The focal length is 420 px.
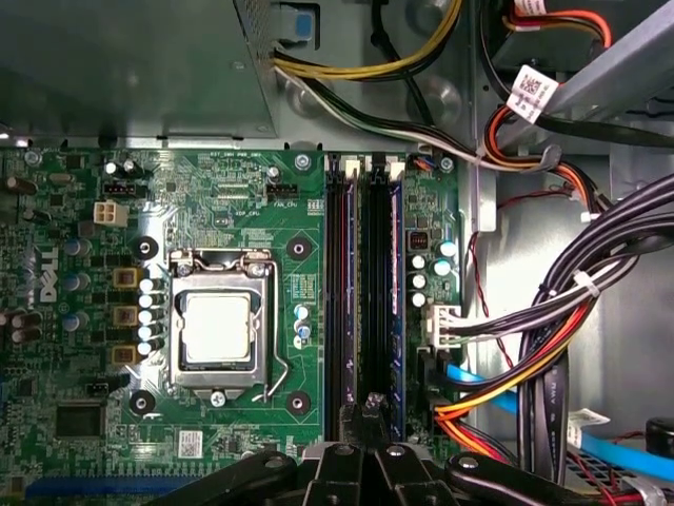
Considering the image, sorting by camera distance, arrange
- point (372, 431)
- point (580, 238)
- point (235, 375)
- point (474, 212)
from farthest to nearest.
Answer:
1. point (474, 212)
2. point (235, 375)
3. point (580, 238)
4. point (372, 431)

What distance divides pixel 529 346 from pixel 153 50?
0.568 ft

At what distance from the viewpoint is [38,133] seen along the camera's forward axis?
211mm

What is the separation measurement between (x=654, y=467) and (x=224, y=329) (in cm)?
19.1

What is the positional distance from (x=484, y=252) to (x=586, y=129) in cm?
8.8

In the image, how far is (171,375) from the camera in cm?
19.6

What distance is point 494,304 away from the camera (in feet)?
0.74

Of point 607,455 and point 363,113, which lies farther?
point 363,113

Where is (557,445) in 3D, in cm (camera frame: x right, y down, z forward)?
(7.8, 6.7, 14.7)

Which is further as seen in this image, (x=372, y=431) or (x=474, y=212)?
(x=474, y=212)

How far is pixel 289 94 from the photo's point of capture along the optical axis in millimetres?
221

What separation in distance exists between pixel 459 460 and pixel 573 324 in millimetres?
82

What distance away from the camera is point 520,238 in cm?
22.9

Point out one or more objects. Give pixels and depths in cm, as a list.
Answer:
- processor socket (216, 328): 19.8 cm
- green motherboard (212, 201): 20.7 cm

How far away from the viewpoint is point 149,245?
204 millimetres

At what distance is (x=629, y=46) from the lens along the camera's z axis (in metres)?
0.11

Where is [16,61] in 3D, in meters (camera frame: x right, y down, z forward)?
(-0.110, -0.067, 0.142)

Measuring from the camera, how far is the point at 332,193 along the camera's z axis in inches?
8.03
